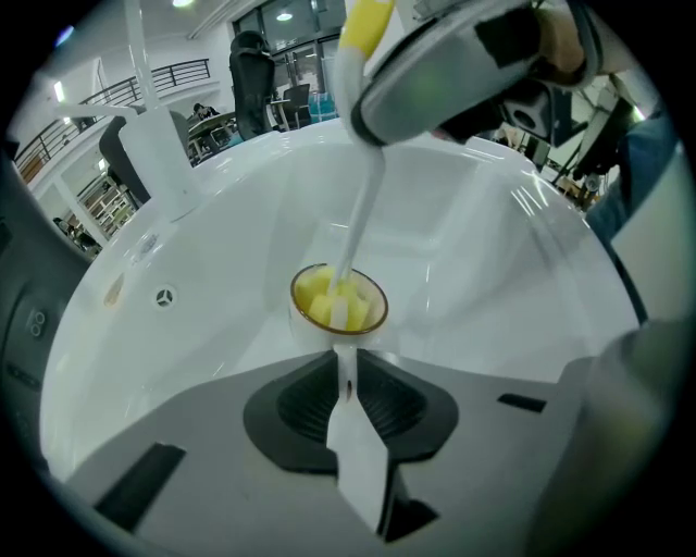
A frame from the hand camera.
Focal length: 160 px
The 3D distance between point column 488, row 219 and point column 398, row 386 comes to 21.6 cm.
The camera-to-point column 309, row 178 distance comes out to 25.9 cm.
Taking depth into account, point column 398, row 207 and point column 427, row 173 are 6.9 cm apart.
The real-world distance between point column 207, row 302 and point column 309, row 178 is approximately 24.4 cm.
